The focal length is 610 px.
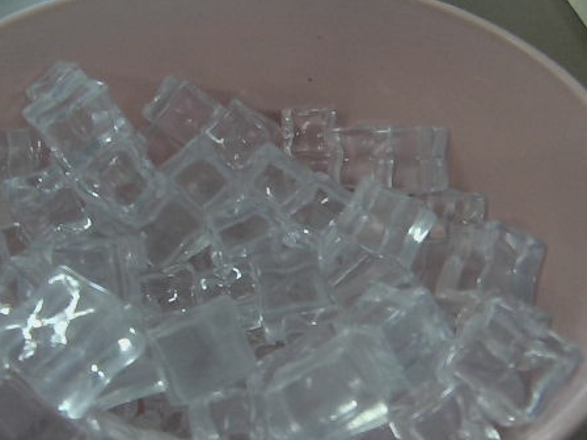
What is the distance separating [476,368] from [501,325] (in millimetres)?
11

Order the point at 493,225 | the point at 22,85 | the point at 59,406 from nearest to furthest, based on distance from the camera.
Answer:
the point at 59,406 < the point at 493,225 < the point at 22,85

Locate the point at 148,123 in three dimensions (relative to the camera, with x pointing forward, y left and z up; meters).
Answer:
(0.229, 0.054, 0.036)

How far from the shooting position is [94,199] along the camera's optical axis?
0.187 m

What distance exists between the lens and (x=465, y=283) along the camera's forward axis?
174 millimetres

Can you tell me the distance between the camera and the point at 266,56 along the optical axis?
0.235m

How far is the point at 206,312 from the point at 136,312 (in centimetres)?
1.8

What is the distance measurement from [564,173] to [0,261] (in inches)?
6.20

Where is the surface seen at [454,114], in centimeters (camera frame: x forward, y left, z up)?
(21.4, -5.5, 3.6)

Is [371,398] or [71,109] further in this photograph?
[71,109]

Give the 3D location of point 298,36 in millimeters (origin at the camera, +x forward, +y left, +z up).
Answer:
(231, -2, 68)

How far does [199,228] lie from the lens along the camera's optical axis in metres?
0.199

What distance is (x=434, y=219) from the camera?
0.632ft

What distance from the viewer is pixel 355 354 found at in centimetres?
13.7

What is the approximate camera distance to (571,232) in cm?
16.7

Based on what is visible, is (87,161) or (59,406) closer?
(59,406)

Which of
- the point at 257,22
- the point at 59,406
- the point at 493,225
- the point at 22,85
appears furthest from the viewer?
the point at 257,22

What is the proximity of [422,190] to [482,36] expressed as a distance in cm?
5.2

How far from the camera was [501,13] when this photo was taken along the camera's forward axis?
0.416 metres

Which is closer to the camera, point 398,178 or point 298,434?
point 298,434

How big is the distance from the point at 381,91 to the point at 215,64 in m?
0.063

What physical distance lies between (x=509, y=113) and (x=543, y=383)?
98mm

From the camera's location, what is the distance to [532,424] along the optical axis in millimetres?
119
